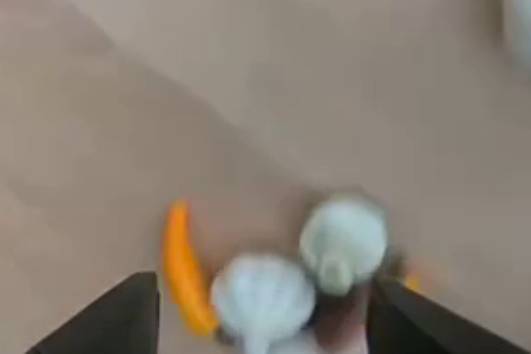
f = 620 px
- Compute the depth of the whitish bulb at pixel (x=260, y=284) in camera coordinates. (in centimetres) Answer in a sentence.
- From the viewpoint of this photo, the whitish bulb at pixel (x=260, y=284) is 21.3 cm away.
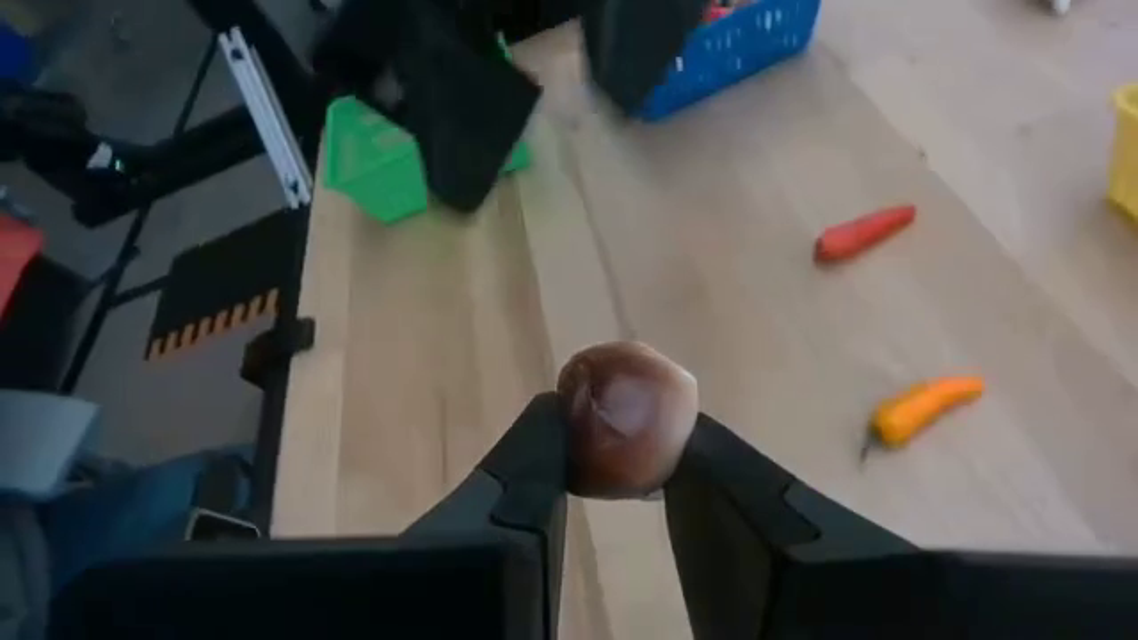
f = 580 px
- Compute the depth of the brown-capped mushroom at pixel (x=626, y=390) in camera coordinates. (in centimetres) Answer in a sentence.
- From the viewpoint of this photo, the brown-capped mushroom at pixel (x=626, y=390) is 8.7 cm away.
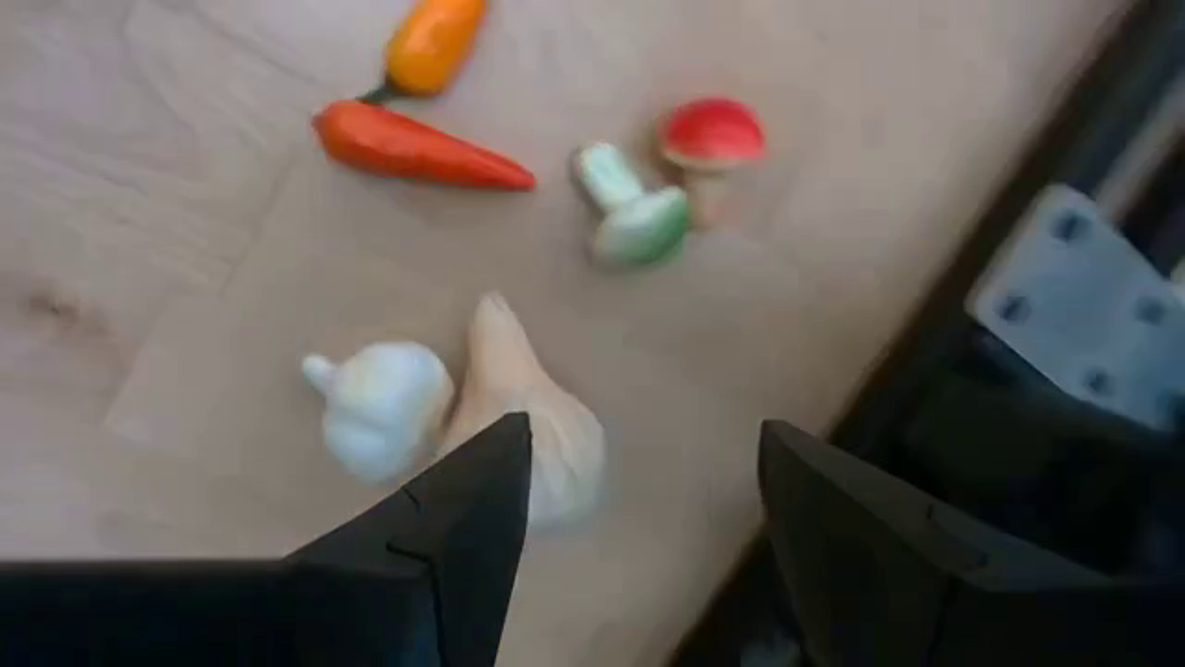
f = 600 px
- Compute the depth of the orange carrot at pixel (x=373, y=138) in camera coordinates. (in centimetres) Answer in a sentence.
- From the viewpoint of this photo, the orange carrot at pixel (x=373, y=138) is 14.1 cm away.
